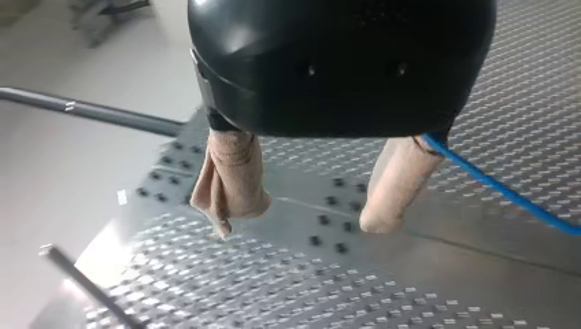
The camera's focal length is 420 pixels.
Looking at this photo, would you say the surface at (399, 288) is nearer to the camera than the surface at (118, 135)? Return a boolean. True
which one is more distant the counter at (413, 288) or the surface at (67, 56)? The surface at (67, 56).
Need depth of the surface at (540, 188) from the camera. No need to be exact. Approximately 48 centimeters.
